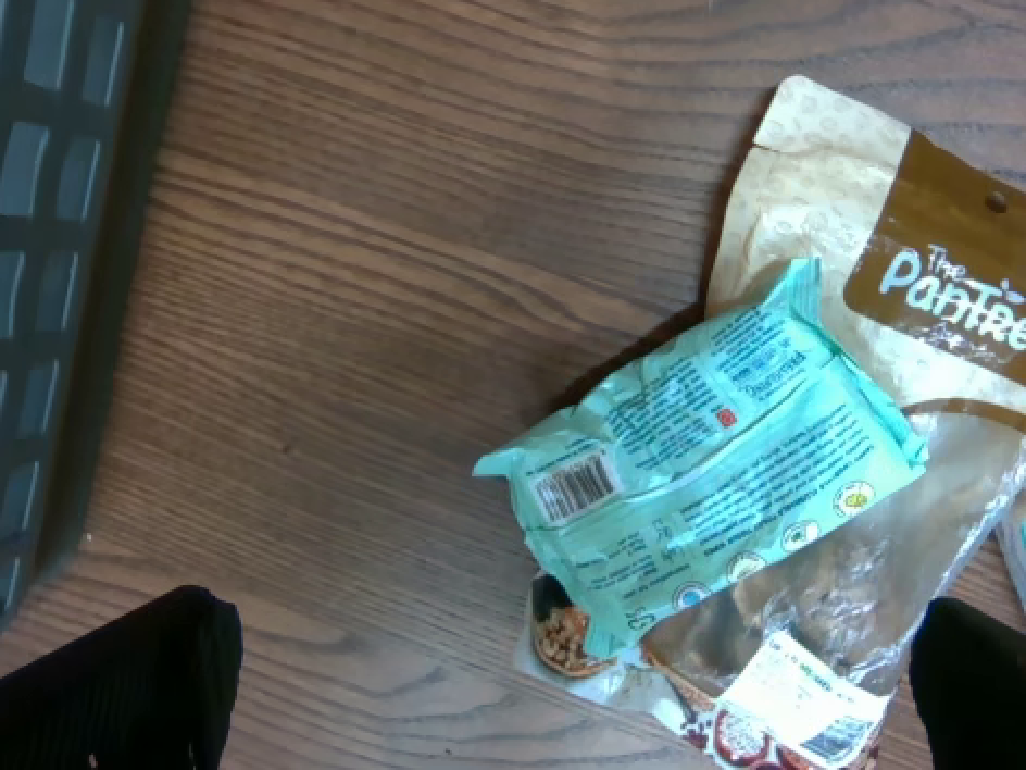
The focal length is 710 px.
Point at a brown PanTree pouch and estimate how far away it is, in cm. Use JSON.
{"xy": [996, 314], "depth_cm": 20.6}
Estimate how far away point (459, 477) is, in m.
0.273
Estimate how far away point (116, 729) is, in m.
0.075
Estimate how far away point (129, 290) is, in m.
0.276
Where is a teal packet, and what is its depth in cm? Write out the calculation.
Location: (735, 442)
Endpoints: (542, 563), (856, 369)
Apparent size = sqrt((856 - 542)^2 + (563 - 369)^2) = 369 px
Physical size ≈ 11.5 cm
Depth = focal length * physical size / apparent size = 710 * 11.5 / 369 = 22.1 cm
